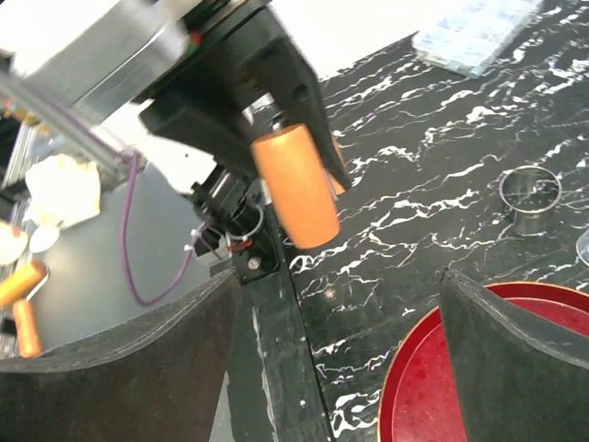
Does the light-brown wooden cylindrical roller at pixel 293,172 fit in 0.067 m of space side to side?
Yes.

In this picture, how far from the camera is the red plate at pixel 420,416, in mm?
427 mm.

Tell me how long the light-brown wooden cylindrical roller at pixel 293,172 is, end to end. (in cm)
6.0 cm.

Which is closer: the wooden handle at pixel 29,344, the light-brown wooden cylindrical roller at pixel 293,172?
The light-brown wooden cylindrical roller.

